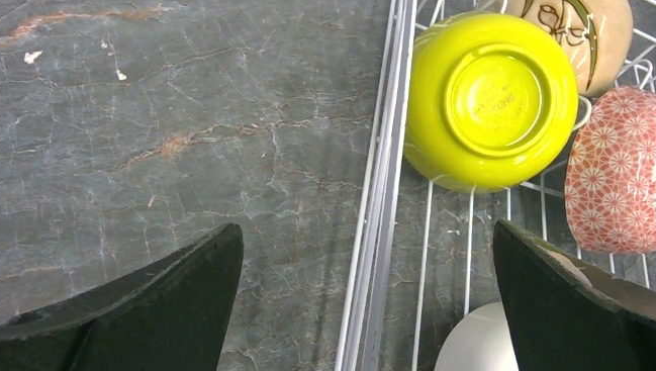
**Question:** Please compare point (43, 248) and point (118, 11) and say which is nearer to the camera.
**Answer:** point (43, 248)

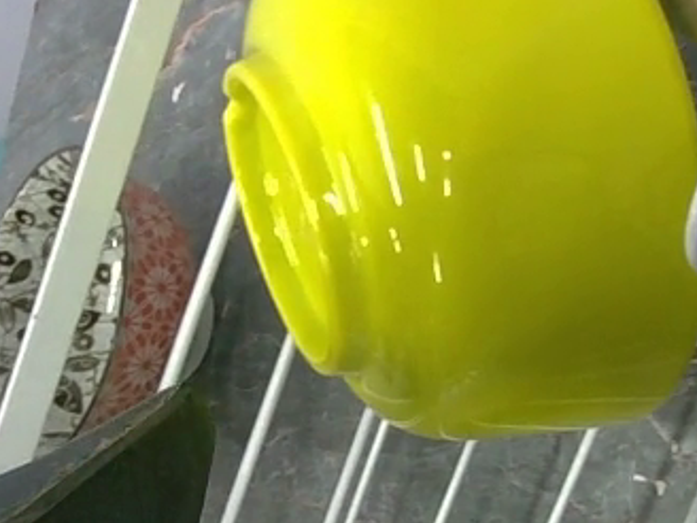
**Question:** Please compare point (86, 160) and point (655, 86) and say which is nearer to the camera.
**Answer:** point (655, 86)

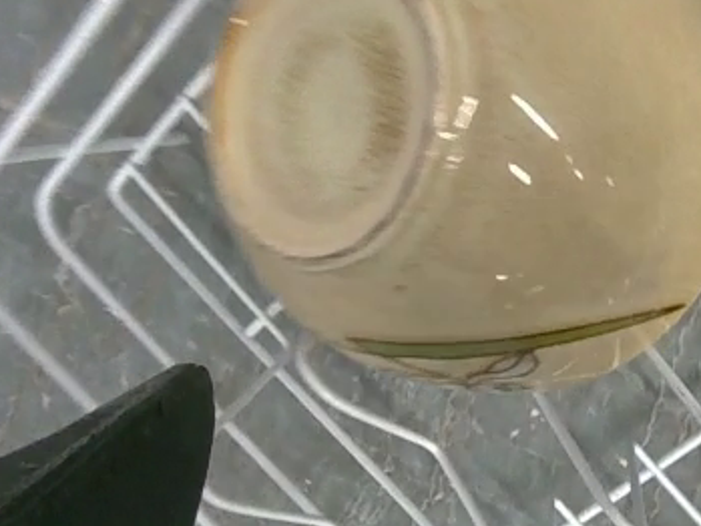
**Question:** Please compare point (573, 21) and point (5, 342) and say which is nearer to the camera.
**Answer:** point (573, 21)

